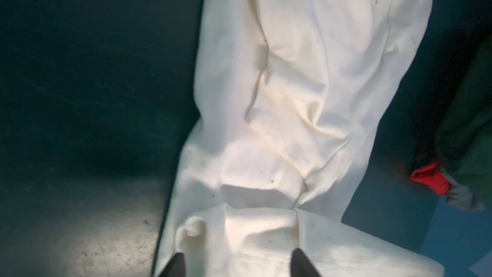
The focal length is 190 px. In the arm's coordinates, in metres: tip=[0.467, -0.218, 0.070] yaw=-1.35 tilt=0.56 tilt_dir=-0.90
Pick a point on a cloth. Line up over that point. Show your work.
Cloth: pixel (311, 33)
Spot straight below the gripper: (202, 207)
Offset right in the image ≈ 0.082 m
Offset up in the image ≈ 0.110 m
Image right, in the arm's axes = (cos(yaw), sin(yaw)) = (cos(-1.35), sin(-1.35)) = (0.219, -0.976)
Image up, in the arm's axes = (-sin(yaw), cos(yaw)) = (0.976, 0.219)
Move = offset right × image right + offset up × image up = 0.082 × (0.219, -0.976) + 0.110 × (0.976, 0.219) = (0.125, -0.056) m
Goal = tip + move = (0.467, -0.218) + (0.125, -0.056) = (0.592, -0.274) m
Length of the move = √(0.125² + (-0.056)²) = 0.137 m
Already lined up (within 0.02 m)? 0.137 ≥ 0.02, so no
